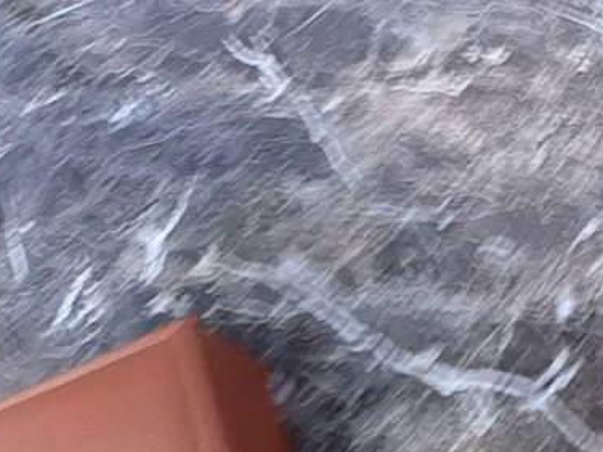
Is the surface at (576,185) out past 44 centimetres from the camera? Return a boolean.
False
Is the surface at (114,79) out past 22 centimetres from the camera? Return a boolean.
True
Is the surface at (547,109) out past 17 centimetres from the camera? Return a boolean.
True
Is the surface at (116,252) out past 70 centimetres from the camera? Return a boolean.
False
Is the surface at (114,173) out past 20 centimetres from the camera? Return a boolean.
True
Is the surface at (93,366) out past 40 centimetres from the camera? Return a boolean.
False
